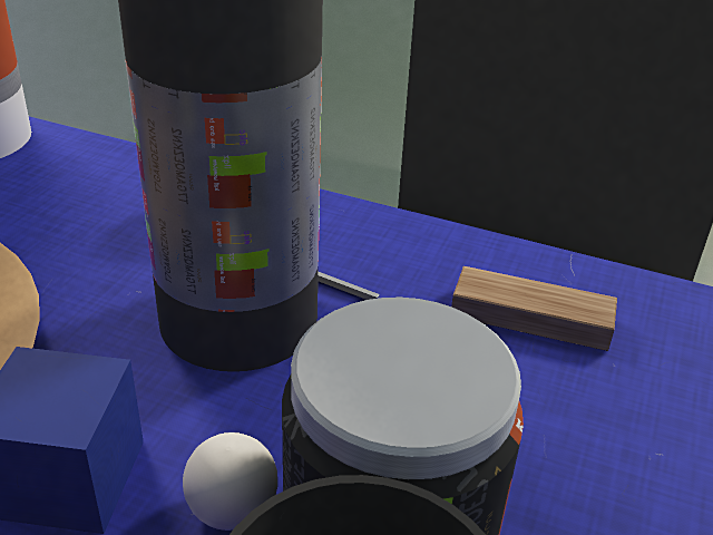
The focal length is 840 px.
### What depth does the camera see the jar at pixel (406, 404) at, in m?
Close to 0.286 meters.

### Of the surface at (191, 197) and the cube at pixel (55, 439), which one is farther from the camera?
The surface at (191, 197), it's more distant.

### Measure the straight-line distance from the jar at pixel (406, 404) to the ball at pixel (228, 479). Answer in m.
About 0.092 meters.

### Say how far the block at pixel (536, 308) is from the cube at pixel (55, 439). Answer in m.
approx 0.260 meters

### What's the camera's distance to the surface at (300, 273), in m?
Somewhere near 0.422 meters.

